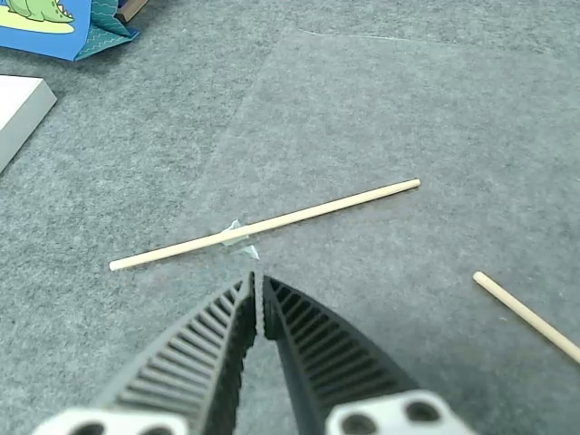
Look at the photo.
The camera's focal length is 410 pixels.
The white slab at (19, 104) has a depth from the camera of 12.0 in.
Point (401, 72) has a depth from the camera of 12.3 in.
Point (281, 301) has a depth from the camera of 4.9 in.
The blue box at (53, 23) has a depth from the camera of 13.1 in.
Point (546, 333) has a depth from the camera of 7.8 in.
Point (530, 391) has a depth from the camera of 7.3 in.
